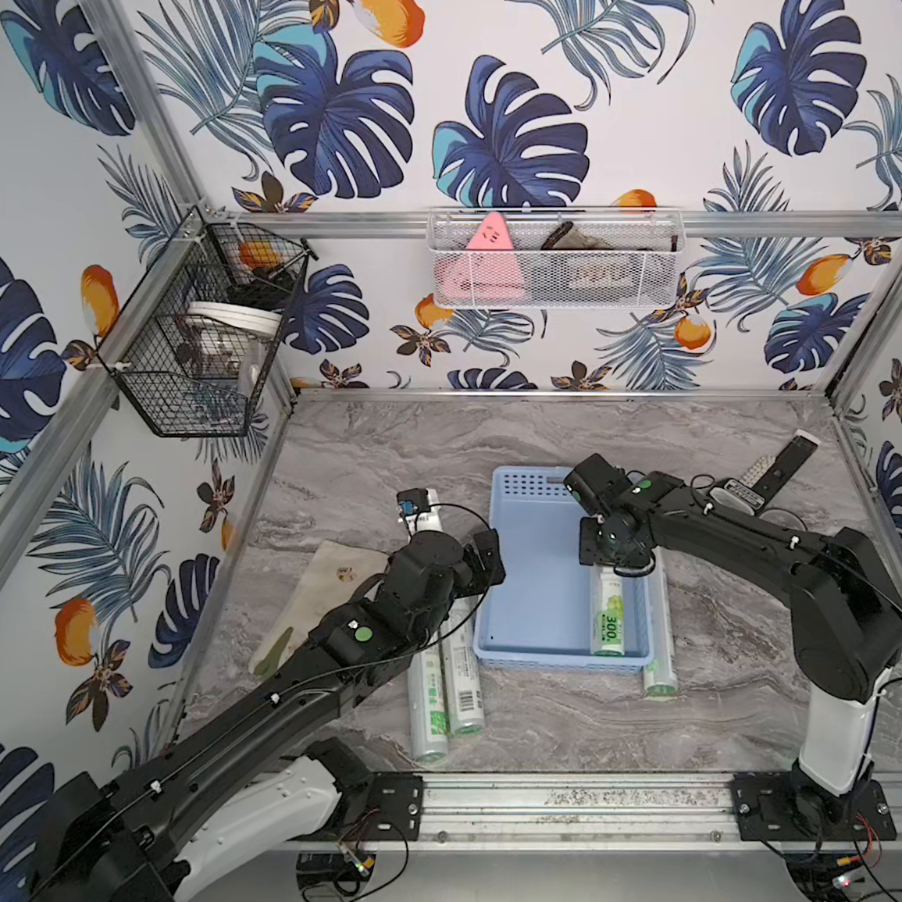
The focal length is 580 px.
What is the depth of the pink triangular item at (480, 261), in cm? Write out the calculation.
Opposite edges: (480, 222), (480, 300)
True size ≈ 11.6 cm
Size in the image = 300 - 222 = 78 px
Depth = focal length * true size / size in the image = 580 * 11.6 / 78 = 86.3 cm
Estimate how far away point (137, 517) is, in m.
0.818
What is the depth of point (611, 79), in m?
0.808
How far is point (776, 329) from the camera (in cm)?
115.7
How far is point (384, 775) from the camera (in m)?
0.790
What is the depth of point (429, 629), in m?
0.612
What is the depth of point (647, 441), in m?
1.162
